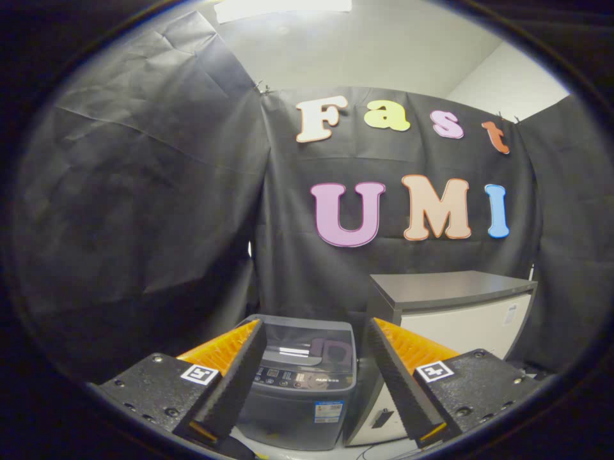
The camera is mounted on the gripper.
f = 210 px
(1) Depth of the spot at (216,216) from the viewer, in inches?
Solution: approx. 23.8 in
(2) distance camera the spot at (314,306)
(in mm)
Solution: approx. 777 mm
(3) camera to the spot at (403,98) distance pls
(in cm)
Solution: approx. 75.1 cm
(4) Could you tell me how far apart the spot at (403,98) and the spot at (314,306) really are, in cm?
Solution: approx. 118.0 cm
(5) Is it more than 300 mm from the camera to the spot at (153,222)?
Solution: yes
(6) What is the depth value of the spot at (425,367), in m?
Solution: approx. 0.060 m
